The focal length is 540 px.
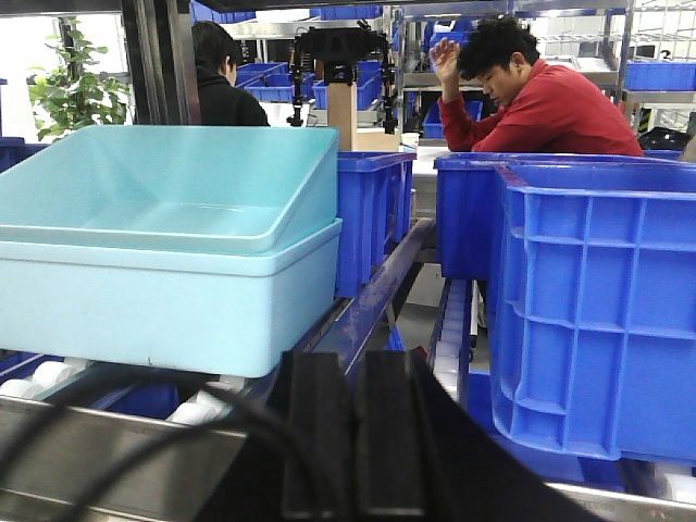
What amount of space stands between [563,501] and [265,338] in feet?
1.169

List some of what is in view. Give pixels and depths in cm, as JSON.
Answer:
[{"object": "dark blue ribbed crates", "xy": [593, 306], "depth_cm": 31.6}, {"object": "pale blue bins", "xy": [169, 240], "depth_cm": 40.3}]

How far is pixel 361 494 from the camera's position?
0.078 metres

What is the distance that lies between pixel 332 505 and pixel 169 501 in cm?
30.8

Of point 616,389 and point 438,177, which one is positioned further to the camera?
point 438,177

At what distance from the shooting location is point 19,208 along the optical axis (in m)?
0.546

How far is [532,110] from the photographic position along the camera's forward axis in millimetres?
1453

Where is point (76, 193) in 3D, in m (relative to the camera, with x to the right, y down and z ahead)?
(-0.323, -0.060, 0.644)

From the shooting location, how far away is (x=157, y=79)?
802 mm

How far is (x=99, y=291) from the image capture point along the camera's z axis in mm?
427

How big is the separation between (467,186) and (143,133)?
426 mm

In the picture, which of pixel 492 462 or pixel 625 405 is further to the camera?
pixel 625 405

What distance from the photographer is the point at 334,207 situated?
22.83 inches

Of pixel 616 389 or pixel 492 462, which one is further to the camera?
pixel 616 389

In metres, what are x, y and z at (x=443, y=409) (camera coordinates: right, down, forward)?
(0.017, 0.030, 0.096)

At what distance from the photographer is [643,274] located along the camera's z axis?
11.98 inches

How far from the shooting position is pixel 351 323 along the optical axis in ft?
1.743

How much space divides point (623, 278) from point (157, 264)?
316mm
